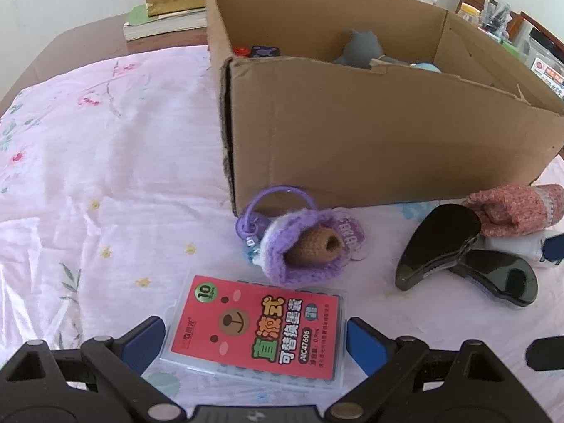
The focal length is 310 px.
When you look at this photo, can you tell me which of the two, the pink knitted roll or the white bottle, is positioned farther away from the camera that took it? the white bottle
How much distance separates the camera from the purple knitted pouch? 146 mm
